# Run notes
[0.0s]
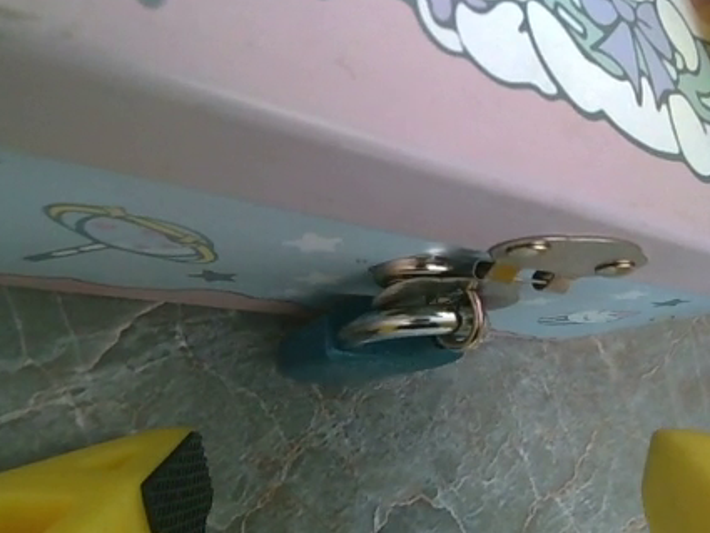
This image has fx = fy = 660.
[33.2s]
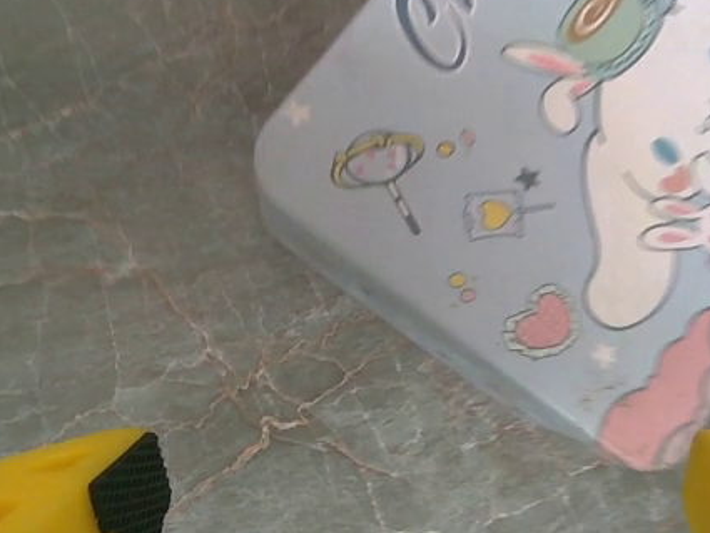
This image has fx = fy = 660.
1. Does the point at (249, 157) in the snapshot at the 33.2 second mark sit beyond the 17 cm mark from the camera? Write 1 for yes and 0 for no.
1
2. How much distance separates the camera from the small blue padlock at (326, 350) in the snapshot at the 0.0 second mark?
9.7 cm
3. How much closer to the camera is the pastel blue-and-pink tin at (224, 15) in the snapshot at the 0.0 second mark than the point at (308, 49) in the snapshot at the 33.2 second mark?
18.3 cm
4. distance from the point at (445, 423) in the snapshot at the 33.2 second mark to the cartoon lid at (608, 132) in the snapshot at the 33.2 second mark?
11.3 cm
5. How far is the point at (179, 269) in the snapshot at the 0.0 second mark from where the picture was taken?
9.0 cm
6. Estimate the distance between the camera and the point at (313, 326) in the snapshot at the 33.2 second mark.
21.9 cm
